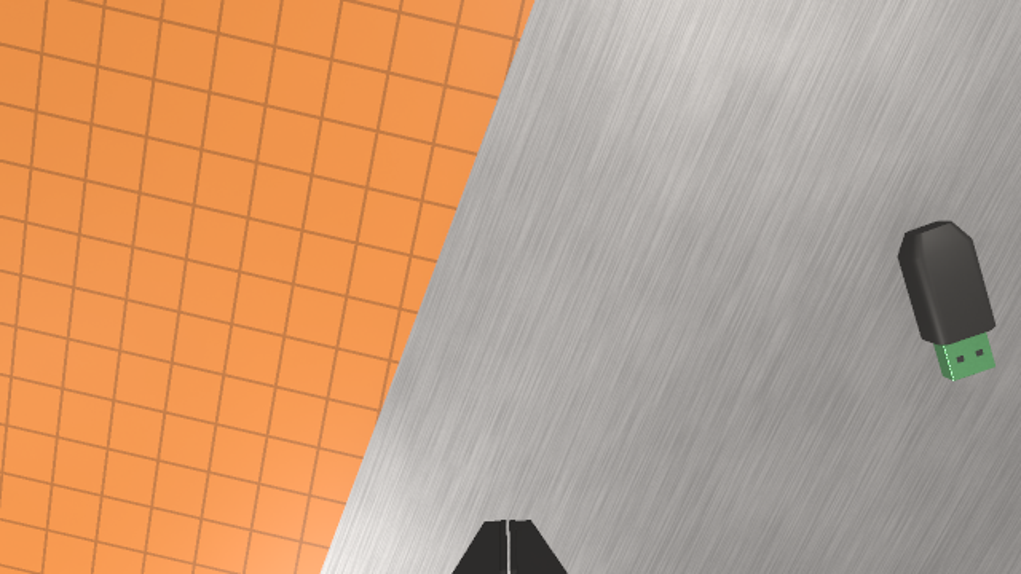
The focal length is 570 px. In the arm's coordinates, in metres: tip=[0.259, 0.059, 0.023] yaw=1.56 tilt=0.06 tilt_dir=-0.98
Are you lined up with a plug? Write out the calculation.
Plug: at (948, 297)
Spot straight below the gripper: (511, 491)
Offset right in the image ≈ 0.120 m
Offset up in the image ≈ 0.061 m
Image right, in the arm's axes = (cos(yaw), sin(yaw)) = (cos(1.56), sin(1.56)) = (0.011, 1.000)
Image up, in the arm's axes = (-sin(yaw), cos(yaw)) = (-1.000, 0.011)
Move = offset right * image right + offset up * image up = 0.120 * (0.011, 1.000) + 0.061 * (-1.000, 0.011) = (-0.060, 0.121) m
Target = tip + move = (0.259, 0.059) + (-0.060, 0.121) = (0.199, 0.180) m
Length of the move = sqrt((-0.060)^2 + 0.121^2) = 0.135 m
Lined up (within 0.02 m)? 0.135 >= 0.02, so no
